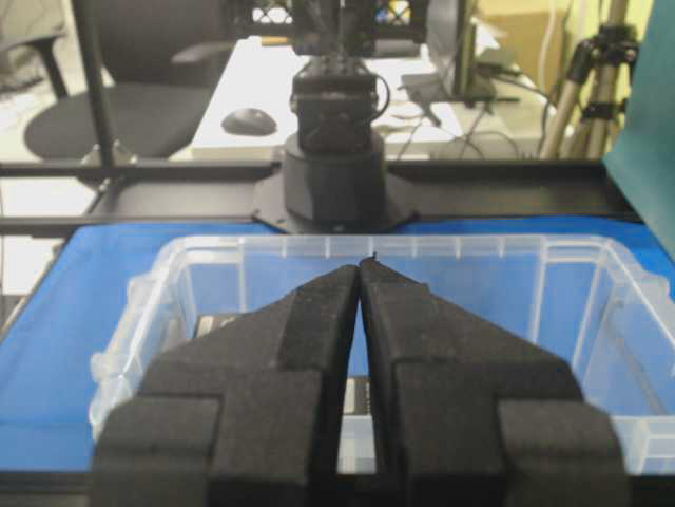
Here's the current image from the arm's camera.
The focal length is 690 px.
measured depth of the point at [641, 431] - 32.7 centimeters.
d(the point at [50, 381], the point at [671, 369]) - 46.3 centimeters.
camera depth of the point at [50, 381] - 56.7 centimeters.
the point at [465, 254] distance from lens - 49.5 centimeters.
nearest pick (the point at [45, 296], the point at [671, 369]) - The point at [671, 369].
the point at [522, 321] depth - 52.2 centimeters.
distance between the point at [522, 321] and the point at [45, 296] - 45.7 centimeters.
